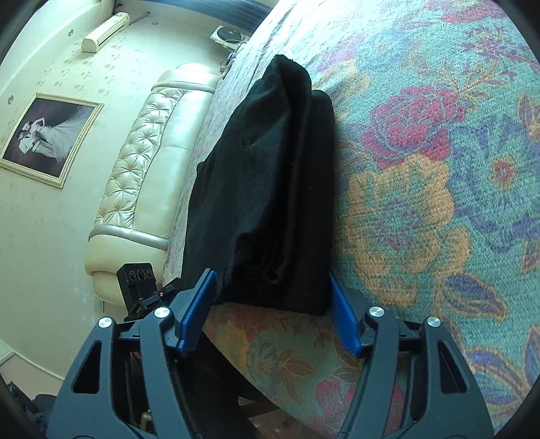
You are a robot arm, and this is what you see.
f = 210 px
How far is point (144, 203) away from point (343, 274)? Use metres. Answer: Around 1.354 metres
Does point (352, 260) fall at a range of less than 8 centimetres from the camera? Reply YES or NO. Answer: NO
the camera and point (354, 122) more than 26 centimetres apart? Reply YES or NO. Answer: NO
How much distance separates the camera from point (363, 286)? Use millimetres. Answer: Around 95 millimetres
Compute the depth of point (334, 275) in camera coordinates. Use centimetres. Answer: Around 11.3 centimetres
